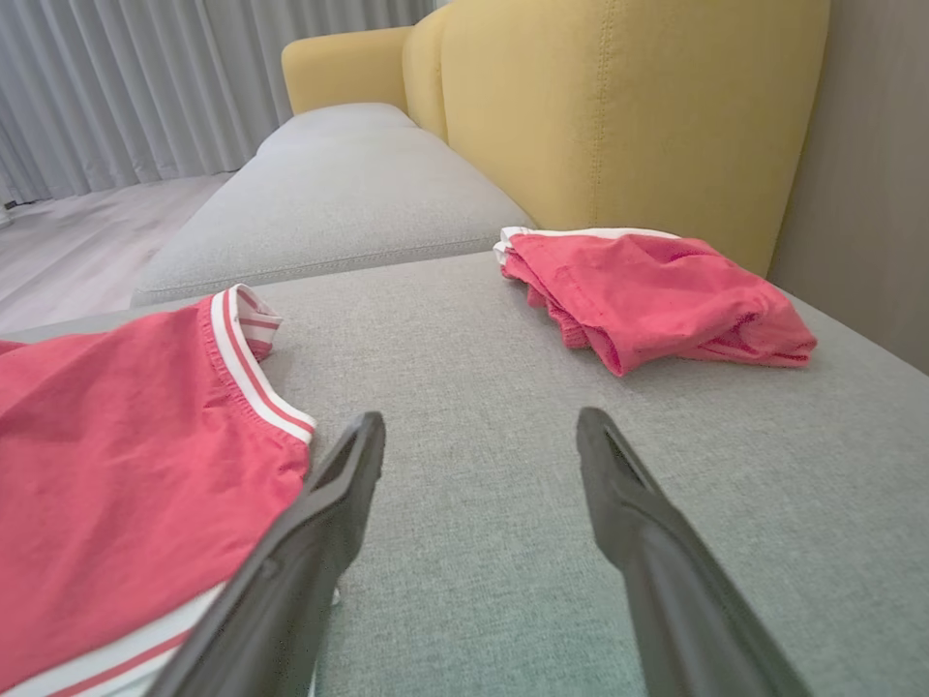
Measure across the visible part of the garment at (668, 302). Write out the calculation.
True size ≈ 14.9 cm
Edges: (526, 301), (789, 303)
Size in the image = √((789 - 526)² + (303 - 301)²) = 263 px
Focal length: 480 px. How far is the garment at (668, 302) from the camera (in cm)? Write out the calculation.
Distance from the camera = focal length · true size / size in the image = 480 · 14.9 / 263 = 27.2 cm
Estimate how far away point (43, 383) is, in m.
0.21
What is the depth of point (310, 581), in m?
0.07
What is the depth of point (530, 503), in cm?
19.9
